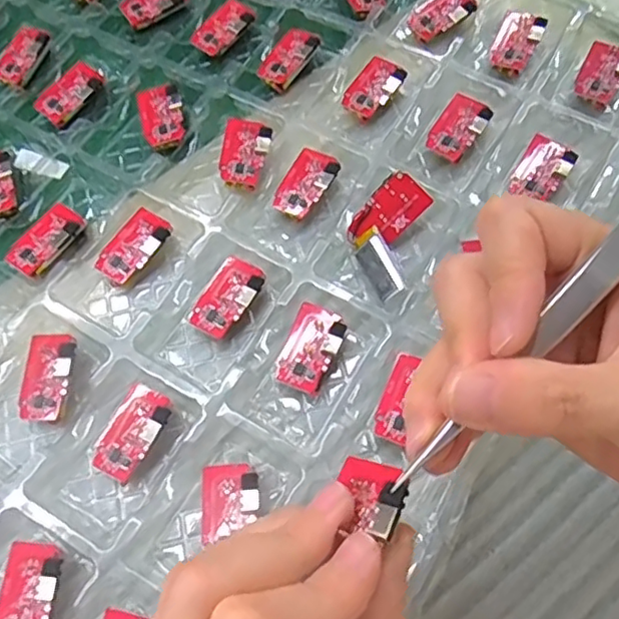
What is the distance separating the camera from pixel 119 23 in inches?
13.52

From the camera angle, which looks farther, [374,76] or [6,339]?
[374,76]

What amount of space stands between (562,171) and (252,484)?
0.194 meters

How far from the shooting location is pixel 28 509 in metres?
0.225

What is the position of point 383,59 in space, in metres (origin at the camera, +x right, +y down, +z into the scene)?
(0.037, -0.126, 0.315)

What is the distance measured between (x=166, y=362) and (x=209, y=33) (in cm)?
18.1

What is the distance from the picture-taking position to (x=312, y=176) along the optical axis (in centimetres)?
28.7

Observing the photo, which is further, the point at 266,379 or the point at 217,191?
the point at 217,191

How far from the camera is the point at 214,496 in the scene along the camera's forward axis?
23.6cm

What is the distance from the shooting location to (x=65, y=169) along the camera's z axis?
309 millimetres

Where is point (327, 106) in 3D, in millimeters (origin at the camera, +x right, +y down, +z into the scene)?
(9, -100, 307)

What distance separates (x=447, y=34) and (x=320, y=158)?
0.108m

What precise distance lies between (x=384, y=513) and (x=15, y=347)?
19.1 centimetres

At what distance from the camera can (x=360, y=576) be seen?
13.8 cm

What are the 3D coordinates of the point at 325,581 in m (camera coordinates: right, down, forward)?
(0.003, 0.059, 0.135)

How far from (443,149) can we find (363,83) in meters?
0.054

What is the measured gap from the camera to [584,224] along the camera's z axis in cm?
16.2

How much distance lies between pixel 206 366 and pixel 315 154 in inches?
4.34

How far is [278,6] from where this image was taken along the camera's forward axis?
0.335m

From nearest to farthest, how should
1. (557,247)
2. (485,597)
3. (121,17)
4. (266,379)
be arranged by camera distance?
1. (557,247)
2. (485,597)
3. (266,379)
4. (121,17)

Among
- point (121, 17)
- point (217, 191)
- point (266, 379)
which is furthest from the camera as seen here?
point (121, 17)

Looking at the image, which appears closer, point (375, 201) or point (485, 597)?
point (485, 597)

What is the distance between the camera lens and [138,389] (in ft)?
0.831
